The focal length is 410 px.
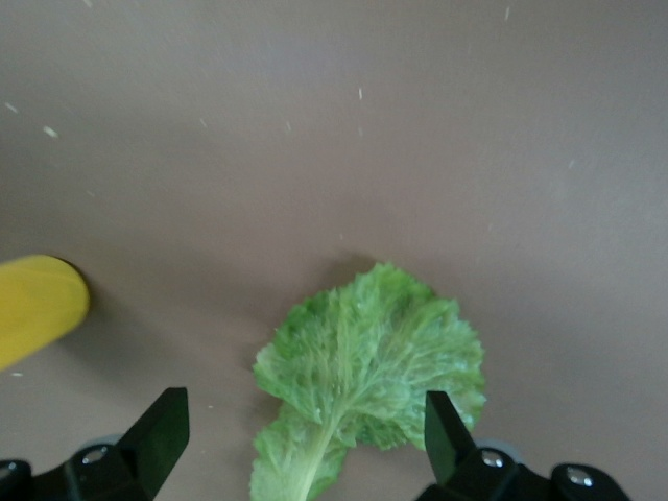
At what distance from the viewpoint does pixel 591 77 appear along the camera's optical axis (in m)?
0.198

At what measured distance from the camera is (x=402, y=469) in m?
0.252

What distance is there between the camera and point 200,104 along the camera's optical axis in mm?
208

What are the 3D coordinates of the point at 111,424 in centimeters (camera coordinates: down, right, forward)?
(10.8, -14.2, 25.2)

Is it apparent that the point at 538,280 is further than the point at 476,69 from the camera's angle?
Yes

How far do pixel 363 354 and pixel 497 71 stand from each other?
0.521ft

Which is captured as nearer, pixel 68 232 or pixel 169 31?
pixel 169 31

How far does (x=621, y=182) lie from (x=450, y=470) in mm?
179

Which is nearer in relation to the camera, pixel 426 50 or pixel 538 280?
pixel 426 50

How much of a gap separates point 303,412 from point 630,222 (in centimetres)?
20.3

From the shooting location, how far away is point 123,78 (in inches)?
8.11

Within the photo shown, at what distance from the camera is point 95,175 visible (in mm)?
218

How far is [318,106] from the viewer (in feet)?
0.675

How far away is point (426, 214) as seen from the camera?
0.216 m

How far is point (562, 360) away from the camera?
23.2 centimetres

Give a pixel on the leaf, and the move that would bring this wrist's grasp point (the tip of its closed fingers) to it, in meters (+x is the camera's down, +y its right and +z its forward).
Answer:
(364, 364), offset (0.000, 0.026, 0.051)

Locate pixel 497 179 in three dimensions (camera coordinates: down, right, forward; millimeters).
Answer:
(-38, 84, 211)

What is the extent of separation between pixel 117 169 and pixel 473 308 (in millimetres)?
210
